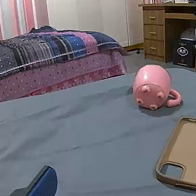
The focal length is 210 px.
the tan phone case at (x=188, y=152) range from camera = 0.27 m
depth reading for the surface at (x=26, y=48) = 1.23 m
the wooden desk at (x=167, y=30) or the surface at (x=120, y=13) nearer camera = The wooden desk at (x=167, y=30)
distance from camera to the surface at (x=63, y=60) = 1.24 m
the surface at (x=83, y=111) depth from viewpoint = 0.43 m
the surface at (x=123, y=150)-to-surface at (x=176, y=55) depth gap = 2.00 m
